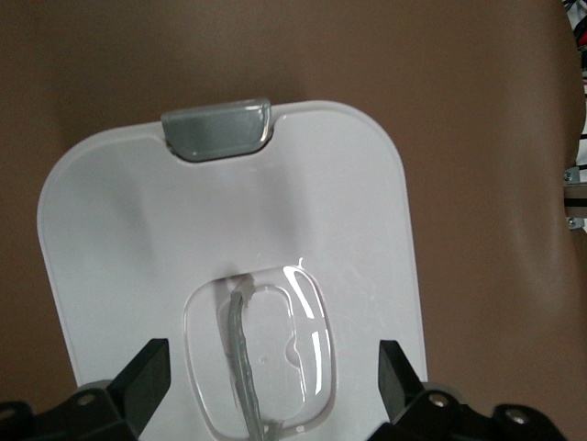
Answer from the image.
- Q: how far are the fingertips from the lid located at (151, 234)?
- 11.6 cm.
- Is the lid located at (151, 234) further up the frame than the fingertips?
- Yes.
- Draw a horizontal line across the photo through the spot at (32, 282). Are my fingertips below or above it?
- Below.
